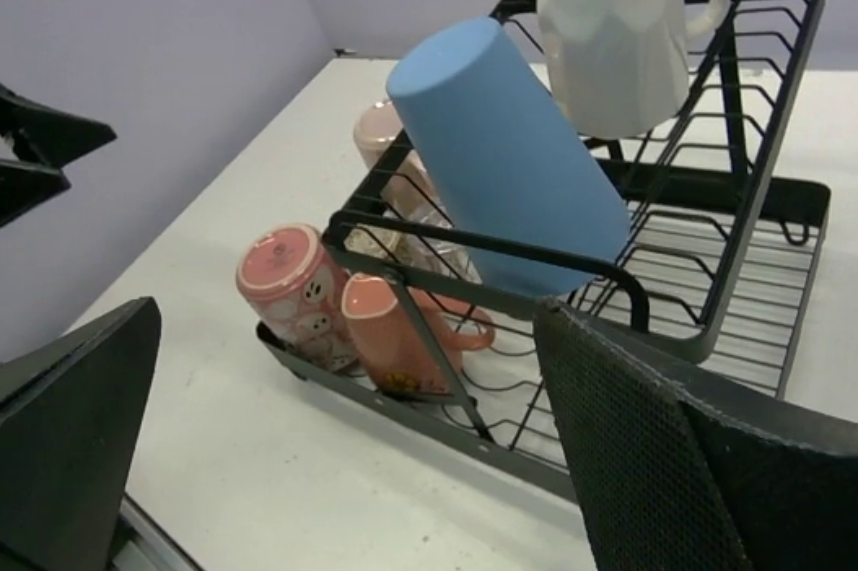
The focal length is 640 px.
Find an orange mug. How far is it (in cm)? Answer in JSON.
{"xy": [396, 358], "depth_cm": 48.8}
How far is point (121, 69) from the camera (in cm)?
89.3
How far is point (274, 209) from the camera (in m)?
0.857
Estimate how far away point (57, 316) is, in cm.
88.7
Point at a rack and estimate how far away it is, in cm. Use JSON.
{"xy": [736, 222], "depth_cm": 26.9}
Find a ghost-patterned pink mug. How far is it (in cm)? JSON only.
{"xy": [288, 277], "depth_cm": 52.0}
